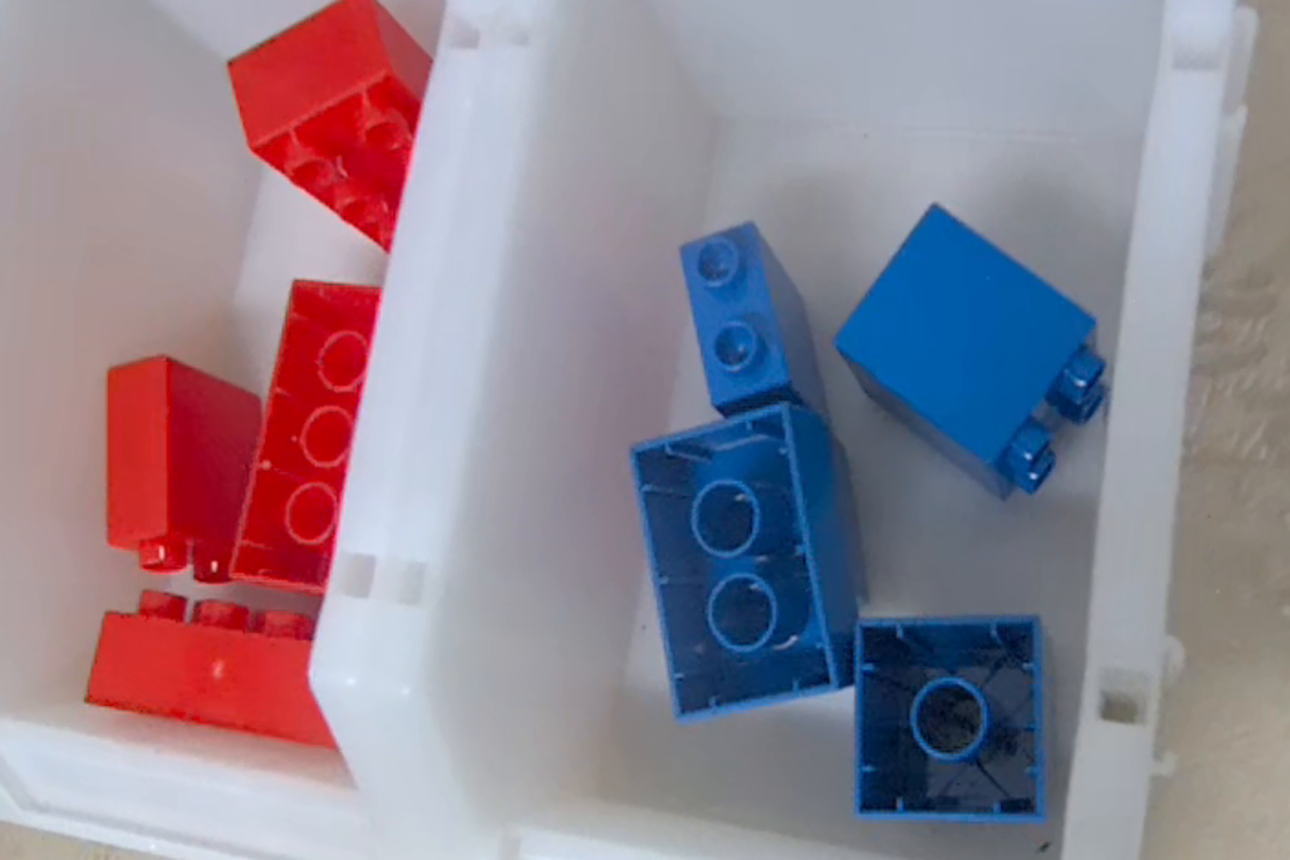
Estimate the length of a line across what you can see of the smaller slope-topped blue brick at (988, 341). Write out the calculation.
Actual span ≈ 3.4 cm
Edge pixels: (920, 432), (1037, 277)
Apparent span = √((1037 − 920)² + (432 − 277)²) = 194 px
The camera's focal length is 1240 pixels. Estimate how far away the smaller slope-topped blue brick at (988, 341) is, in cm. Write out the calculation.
Distance = focal length × actual span ÷ apparent span = 1240 × 3.4 ÷ 194 = 21.7 cm
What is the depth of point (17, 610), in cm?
25.9
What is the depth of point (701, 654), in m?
0.22
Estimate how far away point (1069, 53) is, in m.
0.23
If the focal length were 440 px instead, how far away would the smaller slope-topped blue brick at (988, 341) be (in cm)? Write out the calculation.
Distance = focal length × actual span ÷ apparent span = 440 × 3.4 ÷ 194 = 7.7 cm
